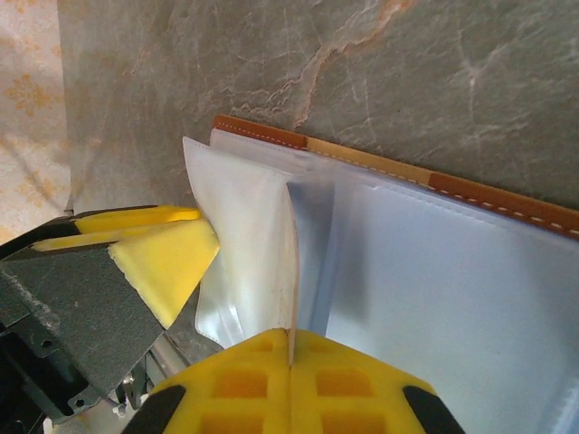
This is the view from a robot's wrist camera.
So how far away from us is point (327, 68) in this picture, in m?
0.105 m, roughly.
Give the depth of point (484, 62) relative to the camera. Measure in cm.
It's 7.2 cm away.
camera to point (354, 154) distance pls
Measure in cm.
Roughly 10.0 cm from the viewpoint.
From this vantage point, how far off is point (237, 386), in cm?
7.2 cm from the camera.
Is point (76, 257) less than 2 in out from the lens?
Nope.
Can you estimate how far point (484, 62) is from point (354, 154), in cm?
Roughly 3.8 cm.
